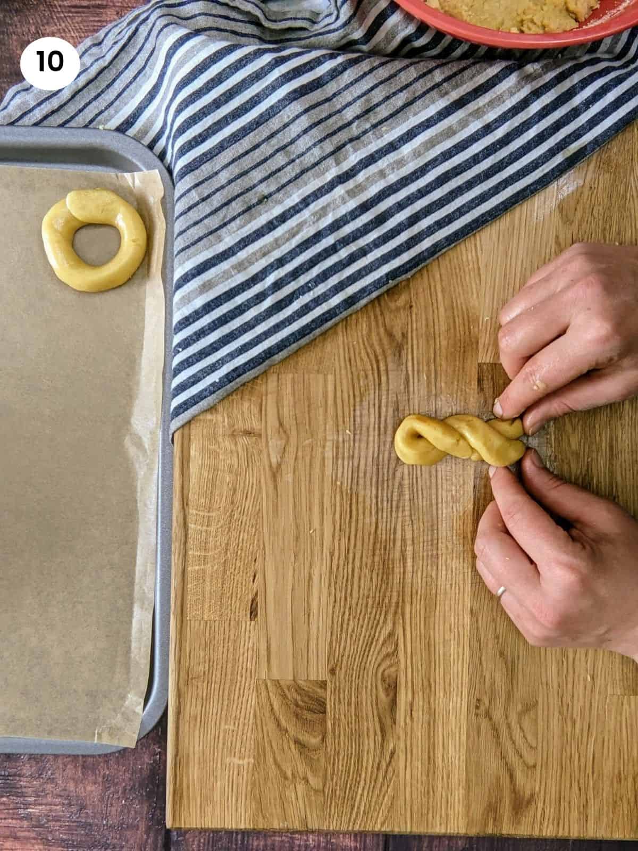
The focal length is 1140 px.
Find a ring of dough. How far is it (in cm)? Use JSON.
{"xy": [93, 215], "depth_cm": 75.2}
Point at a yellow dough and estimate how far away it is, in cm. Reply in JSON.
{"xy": [459, 439], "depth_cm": 70.5}
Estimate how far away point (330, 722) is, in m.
0.726
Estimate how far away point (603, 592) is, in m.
0.693
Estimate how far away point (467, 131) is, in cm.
72.0
